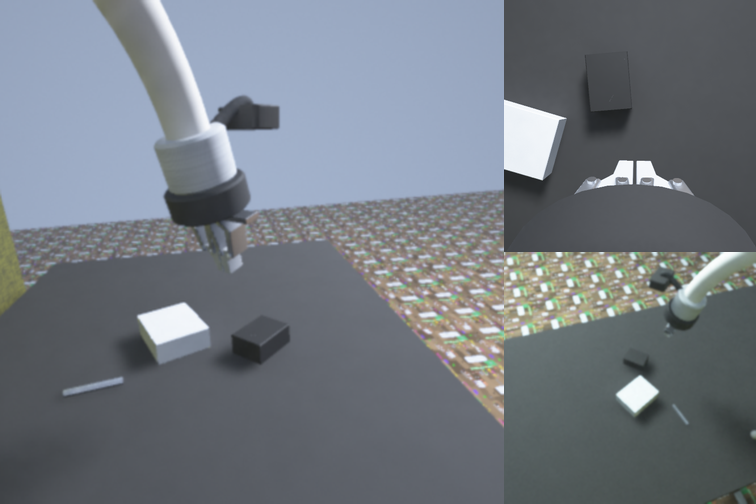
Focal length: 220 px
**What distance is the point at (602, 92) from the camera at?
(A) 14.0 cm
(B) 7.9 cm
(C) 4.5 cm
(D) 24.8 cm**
D

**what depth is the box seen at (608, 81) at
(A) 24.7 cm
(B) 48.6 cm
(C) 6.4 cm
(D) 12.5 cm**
A

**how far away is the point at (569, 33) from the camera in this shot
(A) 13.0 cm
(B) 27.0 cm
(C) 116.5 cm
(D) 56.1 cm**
B

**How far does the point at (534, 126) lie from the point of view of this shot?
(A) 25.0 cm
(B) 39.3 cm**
A

